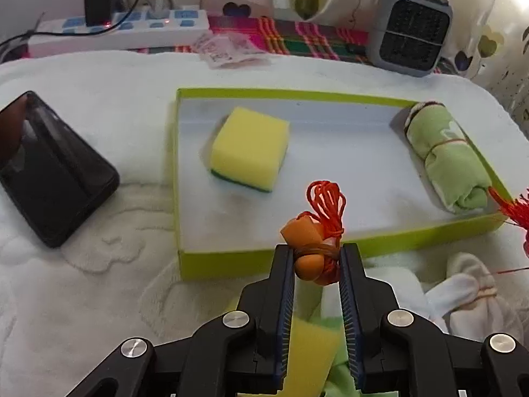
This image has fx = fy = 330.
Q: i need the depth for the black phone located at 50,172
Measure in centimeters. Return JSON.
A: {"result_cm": 18.8}
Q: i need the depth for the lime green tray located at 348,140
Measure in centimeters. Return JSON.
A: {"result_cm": 30.8}
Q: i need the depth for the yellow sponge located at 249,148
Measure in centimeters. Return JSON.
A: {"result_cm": 22.9}
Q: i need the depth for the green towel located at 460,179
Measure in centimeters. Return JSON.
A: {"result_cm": 26.5}
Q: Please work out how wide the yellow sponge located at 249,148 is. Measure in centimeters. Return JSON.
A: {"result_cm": 5.0}
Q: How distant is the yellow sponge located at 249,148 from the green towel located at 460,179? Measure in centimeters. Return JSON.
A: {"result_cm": 17.5}
